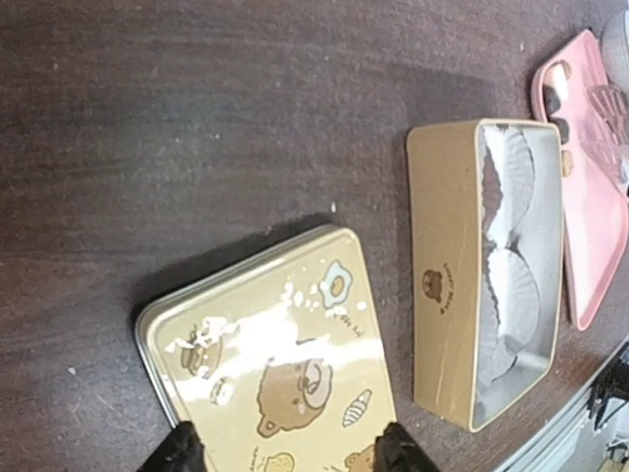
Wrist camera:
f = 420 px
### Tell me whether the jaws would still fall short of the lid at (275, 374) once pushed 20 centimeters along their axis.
No.

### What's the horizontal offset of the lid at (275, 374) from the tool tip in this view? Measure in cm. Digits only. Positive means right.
-0.7

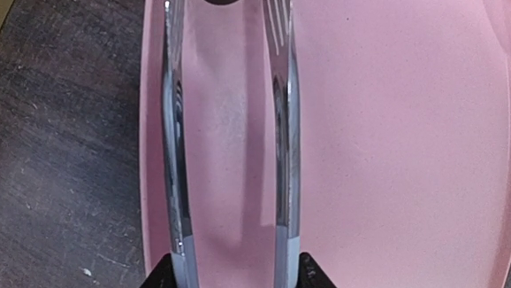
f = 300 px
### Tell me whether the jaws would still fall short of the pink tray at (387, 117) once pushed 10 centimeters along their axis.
No.

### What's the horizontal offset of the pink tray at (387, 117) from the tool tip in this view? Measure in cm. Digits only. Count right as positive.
7.0

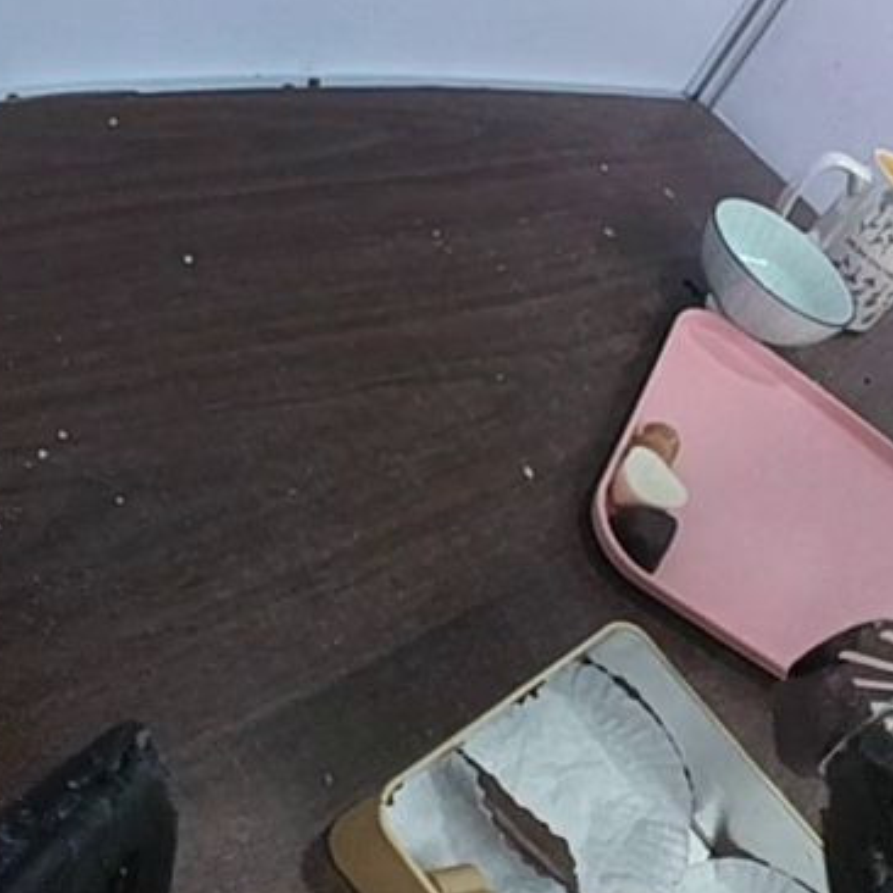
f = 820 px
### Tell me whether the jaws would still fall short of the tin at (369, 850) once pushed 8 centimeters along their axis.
No.

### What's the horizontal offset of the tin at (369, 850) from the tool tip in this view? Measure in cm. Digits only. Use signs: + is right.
-3.4

